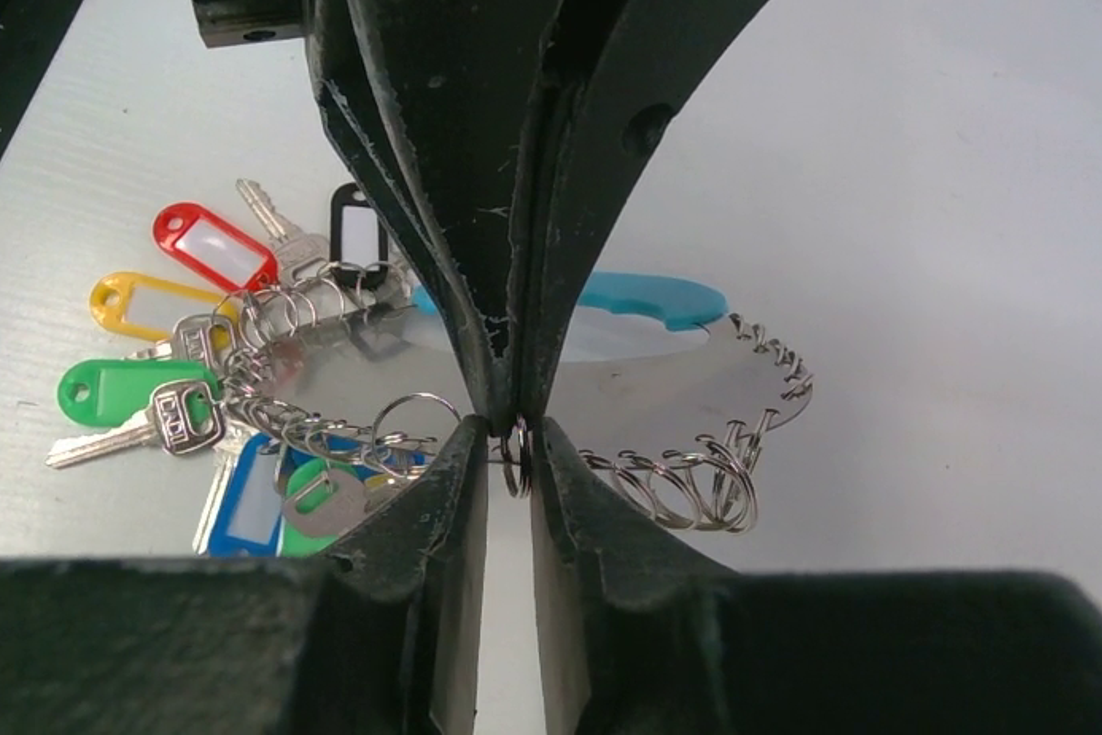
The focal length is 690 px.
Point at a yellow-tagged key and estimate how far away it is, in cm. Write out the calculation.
Location: (137, 304)
Edges: (155, 341), (169, 282)
Apparent span = √((169 − 155)² + (341 − 282)²) = 61 px
Physical span ≈ 2.2 cm
Distance from the camera = focal length × physical span / apparent span = 690 × 2.2 / 61 = 24.9 cm
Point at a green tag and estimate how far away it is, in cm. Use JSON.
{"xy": [105, 388], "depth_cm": 22.4}
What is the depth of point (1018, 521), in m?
0.310
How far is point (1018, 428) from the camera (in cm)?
32.9
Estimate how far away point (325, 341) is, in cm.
24.9
